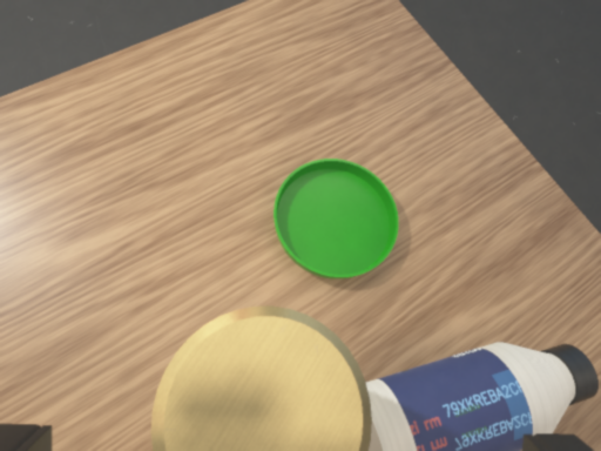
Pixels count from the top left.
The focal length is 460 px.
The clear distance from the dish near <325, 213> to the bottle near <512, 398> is 5.8 cm.
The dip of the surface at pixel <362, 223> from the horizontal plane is 0 degrees.
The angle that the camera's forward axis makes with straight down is 22 degrees.
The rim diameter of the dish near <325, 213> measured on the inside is 7.5 cm.
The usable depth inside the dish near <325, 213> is 0.9 cm.
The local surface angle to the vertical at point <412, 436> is 89 degrees.
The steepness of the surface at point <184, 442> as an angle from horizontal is 0 degrees.
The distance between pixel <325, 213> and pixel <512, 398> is 14.3 cm.
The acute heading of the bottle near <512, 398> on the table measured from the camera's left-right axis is 16 degrees.
